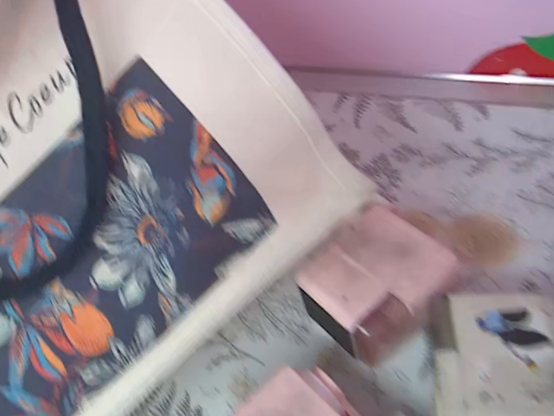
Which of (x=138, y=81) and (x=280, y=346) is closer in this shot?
(x=138, y=81)

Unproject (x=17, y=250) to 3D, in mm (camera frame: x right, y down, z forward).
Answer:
(-143, 22, 275)

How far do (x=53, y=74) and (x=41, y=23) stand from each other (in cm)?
2.6

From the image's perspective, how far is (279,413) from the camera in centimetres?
34.5

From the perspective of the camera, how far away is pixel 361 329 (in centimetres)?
36.9

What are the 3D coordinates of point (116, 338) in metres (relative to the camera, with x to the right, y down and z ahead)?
(-0.087, 0.067, 0.285)

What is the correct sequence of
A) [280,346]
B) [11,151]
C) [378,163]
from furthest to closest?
1. [378,163]
2. [280,346]
3. [11,151]

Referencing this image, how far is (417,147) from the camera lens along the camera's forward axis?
0.500m

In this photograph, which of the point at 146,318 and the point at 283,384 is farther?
the point at 283,384

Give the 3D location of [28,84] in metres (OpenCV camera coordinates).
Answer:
(-0.138, -0.067, 0.280)

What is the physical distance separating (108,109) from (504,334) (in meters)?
0.250

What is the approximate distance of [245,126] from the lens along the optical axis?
315 mm

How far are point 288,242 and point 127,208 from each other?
9.0cm

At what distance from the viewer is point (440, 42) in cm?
53.4

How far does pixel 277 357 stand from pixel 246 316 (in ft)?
0.127

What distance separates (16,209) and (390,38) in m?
0.383

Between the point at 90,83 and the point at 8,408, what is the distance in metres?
0.177

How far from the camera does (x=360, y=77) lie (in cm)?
55.9

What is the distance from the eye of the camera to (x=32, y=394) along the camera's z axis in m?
0.269

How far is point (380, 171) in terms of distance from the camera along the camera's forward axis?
19.48 inches

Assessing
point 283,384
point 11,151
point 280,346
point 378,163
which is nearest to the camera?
point 11,151

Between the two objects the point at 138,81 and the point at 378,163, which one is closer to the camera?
the point at 138,81

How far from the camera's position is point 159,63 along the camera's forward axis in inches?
12.17
